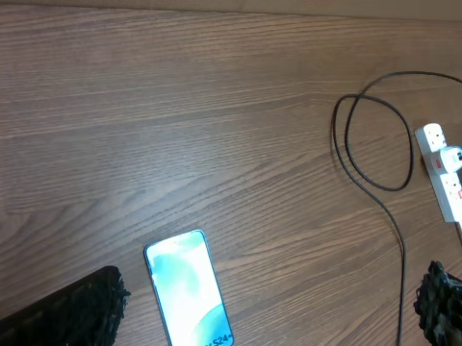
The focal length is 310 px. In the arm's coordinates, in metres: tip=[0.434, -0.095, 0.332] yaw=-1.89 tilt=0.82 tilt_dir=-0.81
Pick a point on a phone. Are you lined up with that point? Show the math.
Phone: pixel (193, 312)
Spot straight below the gripper: (152, 257)
Gap right in the picture: about 0.055 m
Gap up in the picture: about -0.067 m
Picture right, in the arm's axes = (cos(yaw), sin(yaw)) = (cos(-1.89), sin(-1.89)) = (-0.314, -0.949)
Picture up, in the arm's axes = (-sin(yaw), cos(yaw)) = (0.949, -0.314)
Move = gap right * picture right + gap up * picture up = 0.055 * (-0.314, -0.949) + (-0.067) * (0.949, -0.314) = (-0.081, -0.031) m
New position = tip + move = (0.434, -0.095) + (-0.081, -0.031) = (0.353, -0.126) m
Distance to move = sqrt((-0.081)^2 + (-0.031)^2) = 0.087 m
Lined up (within 0.02 m)? 0.087 >= 0.02, so no
